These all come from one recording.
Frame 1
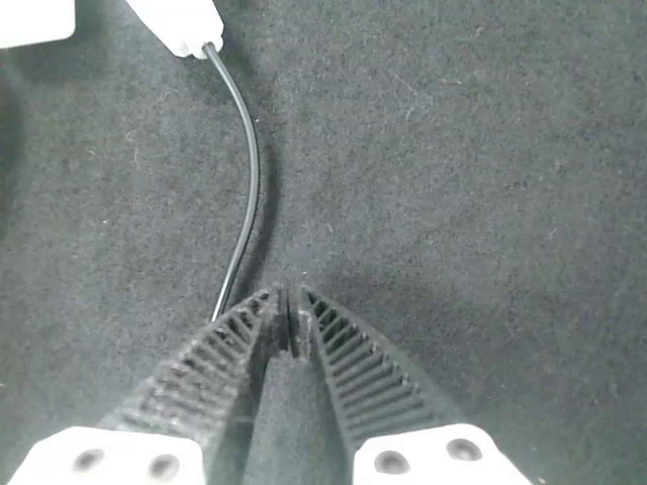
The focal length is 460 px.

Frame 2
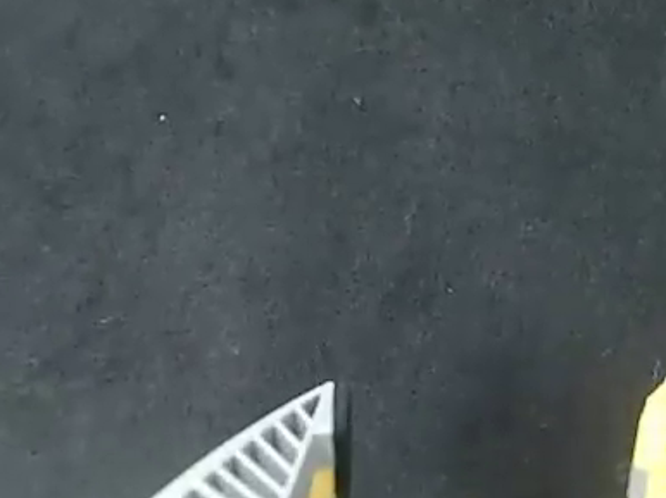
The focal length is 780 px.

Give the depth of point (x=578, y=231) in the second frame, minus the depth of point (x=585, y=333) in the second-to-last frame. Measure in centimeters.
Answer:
3.6 centimeters
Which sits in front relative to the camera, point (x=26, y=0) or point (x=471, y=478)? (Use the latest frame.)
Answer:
point (x=471, y=478)
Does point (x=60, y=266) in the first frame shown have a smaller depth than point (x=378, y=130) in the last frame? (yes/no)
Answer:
yes
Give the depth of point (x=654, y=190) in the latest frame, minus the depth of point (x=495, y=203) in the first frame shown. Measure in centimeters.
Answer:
3.1 centimeters
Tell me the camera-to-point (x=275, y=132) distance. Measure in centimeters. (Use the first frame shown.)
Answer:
14.2 centimeters
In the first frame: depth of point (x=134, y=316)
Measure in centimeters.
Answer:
14.0 centimeters
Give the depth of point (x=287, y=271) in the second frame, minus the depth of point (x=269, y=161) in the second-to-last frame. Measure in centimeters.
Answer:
3.0 centimeters
